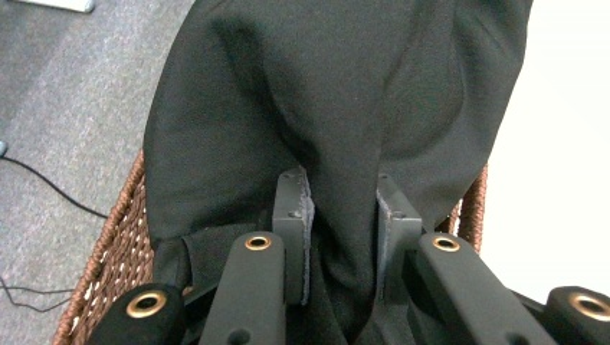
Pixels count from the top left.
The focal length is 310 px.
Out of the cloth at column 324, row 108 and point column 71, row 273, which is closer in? cloth at column 324, row 108
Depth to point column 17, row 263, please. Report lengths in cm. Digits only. 107.8
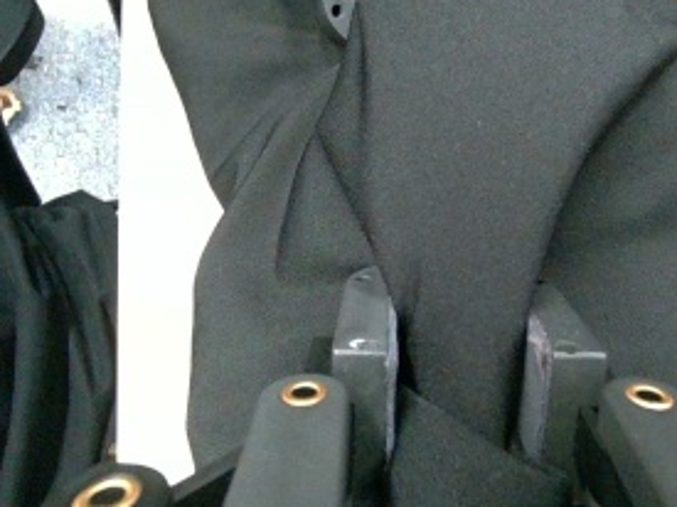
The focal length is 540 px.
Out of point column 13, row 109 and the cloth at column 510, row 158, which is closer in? cloth at column 510, row 158
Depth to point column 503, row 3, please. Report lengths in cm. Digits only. 9.2
